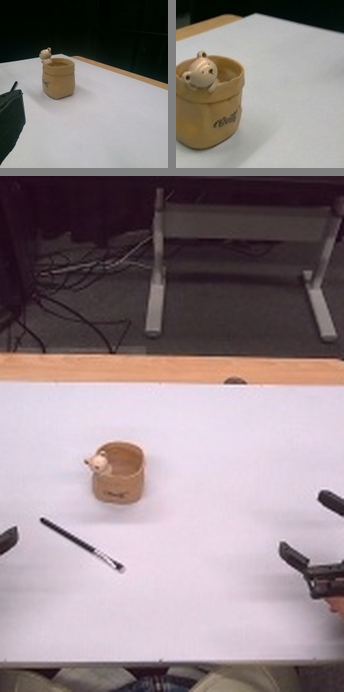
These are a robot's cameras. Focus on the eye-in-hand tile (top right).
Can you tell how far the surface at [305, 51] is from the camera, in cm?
56.7 cm
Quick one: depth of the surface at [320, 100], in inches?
16.2 in
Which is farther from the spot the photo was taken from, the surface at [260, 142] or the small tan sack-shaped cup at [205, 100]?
the surface at [260, 142]
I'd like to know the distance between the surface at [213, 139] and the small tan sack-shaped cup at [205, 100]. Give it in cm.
4.9 cm
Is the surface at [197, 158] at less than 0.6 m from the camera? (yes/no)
yes
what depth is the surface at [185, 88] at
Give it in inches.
10.1 in
